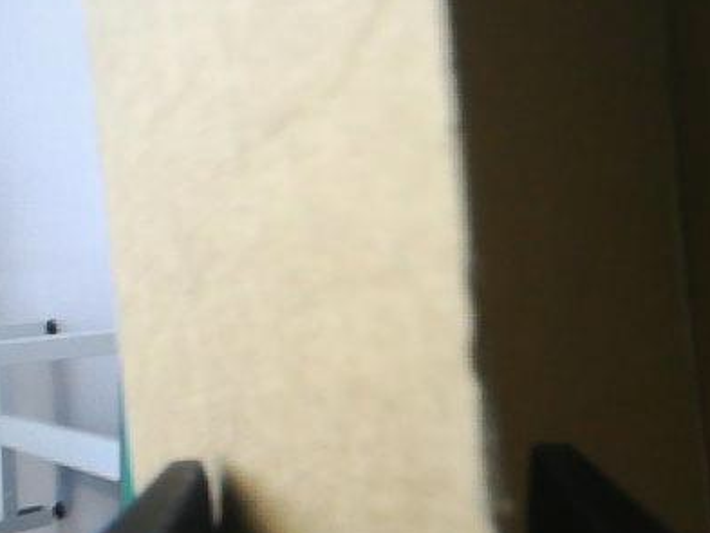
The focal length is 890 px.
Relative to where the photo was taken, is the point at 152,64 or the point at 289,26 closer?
the point at 289,26

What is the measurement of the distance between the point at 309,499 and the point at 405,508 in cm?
1.6

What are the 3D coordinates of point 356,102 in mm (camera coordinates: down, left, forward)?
(-18, 0, 96)

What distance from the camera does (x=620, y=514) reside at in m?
0.095

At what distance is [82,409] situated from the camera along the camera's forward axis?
7.710 ft

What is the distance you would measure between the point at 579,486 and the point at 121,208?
8.2cm

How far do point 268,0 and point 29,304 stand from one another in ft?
8.538

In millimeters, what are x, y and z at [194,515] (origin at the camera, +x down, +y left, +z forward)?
(29, 19, 104)

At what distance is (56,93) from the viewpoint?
239.4 centimetres

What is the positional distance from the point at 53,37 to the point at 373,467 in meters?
2.525

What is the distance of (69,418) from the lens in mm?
2402

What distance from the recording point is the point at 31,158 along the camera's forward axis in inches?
99.10

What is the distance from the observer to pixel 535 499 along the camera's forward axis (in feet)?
0.374

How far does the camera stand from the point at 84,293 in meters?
2.303

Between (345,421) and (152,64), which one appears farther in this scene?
(152,64)

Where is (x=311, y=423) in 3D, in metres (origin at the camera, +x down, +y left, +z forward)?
(0.018, 0.005, 0.102)

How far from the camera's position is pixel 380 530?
95mm

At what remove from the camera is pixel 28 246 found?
100.32 inches

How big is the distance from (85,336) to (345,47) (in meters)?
1.819
